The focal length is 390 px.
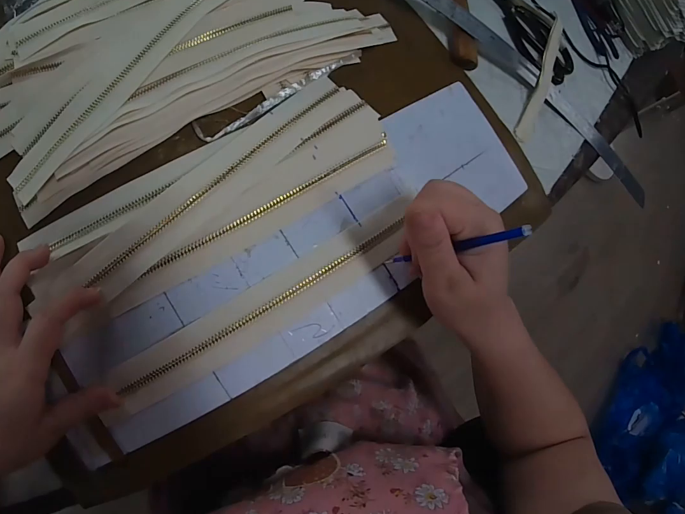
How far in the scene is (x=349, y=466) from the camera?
25.0 centimetres

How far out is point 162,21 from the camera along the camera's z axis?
9.04 inches

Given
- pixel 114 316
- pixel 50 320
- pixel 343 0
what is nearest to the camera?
pixel 50 320

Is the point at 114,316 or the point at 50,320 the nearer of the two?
the point at 50,320

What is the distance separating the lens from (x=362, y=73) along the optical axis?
0.958ft

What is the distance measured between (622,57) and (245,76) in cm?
63.7

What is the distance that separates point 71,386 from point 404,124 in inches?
12.18

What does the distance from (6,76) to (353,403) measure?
0.398m

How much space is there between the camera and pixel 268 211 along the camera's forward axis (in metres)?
0.255

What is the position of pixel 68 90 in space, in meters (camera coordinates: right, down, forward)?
(-0.193, -0.118, 0.210)

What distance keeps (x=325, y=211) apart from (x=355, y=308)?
7.0 cm

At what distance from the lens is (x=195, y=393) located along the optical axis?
0.748ft

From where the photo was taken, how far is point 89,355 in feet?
0.687

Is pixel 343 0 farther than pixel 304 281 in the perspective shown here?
Yes

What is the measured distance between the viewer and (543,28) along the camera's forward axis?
38.4 cm

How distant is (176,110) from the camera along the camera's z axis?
0.779 ft

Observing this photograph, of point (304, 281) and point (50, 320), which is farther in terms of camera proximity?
point (304, 281)

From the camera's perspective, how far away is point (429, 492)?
0.214 meters

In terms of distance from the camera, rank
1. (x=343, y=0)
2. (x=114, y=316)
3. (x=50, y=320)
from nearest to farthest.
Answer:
1. (x=50, y=320)
2. (x=114, y=316)
3. (x=343, y=0)

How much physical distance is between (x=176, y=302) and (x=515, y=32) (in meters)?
0.442

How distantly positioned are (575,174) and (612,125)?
14.3cm

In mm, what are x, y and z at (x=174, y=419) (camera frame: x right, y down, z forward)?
(-105, 109, 223)

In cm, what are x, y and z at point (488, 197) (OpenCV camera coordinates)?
(12.3, -4.7, 30.9)
